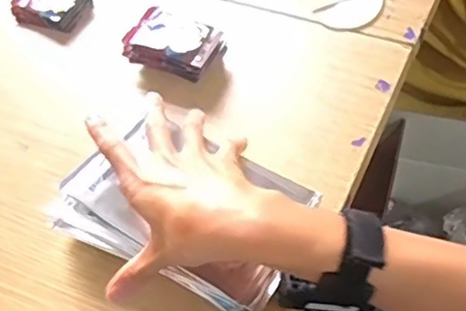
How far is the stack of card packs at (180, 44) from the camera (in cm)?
58.4
